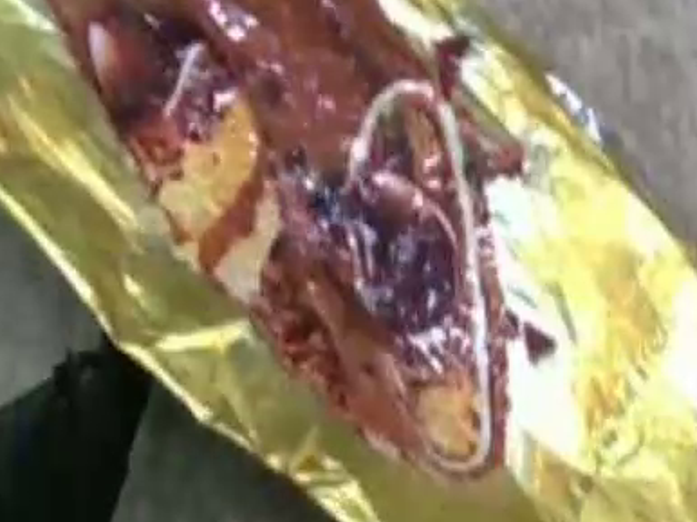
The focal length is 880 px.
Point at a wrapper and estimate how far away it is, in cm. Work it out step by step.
Position in the image: (311, 190)
Edges: (173, 391), (520, 56)
Span in pixels = √((520 − 173)² + (391 − 56)²) = 482 px
Physical span ≈ 6.6 cm
Distance = focal length × physical span / span in pixels = 880 × 6.6 / 482 = 12.0 cm
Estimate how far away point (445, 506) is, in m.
0.110
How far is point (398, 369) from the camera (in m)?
0.116
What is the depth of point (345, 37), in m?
0.132
